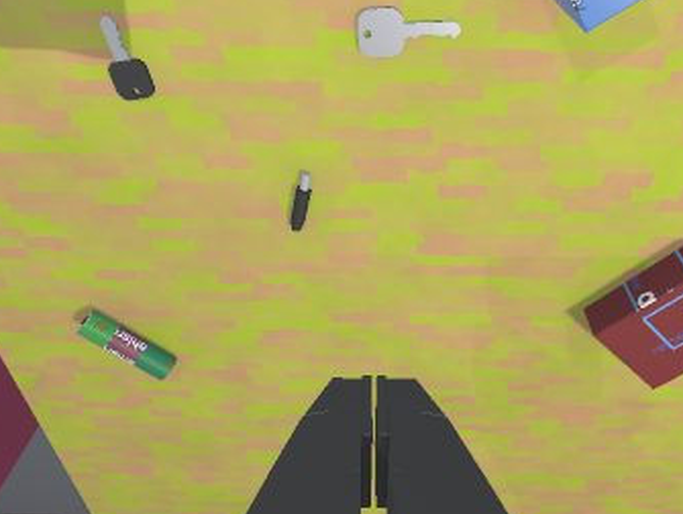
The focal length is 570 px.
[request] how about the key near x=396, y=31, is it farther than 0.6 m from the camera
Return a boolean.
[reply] false
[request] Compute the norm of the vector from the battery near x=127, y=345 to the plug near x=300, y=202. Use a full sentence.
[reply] The distance of the battery near x=127, y=345 from the plug near x=300, y=202 is about 0.181 m.
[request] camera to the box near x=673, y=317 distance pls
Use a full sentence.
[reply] Relative to the camera, the box near x=673, y=317 sits at a depth of 0.355 m.
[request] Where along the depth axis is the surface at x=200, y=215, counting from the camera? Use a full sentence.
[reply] Relative to the camera, the surface at x=200, y=215 sits at a depth of 0.376 m.
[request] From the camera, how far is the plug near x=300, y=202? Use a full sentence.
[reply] Relative to the camera, the plug near x=300, y=202 sits at a depth of 0.354 m.
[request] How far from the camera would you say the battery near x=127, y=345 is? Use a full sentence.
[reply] Relative to the camera, the battery near x=127, y=345 sits at a depth of 0.427 m.
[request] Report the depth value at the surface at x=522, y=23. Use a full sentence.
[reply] Judging by eye, the surface at x=522, y=23 is 0.292 m from the camera.
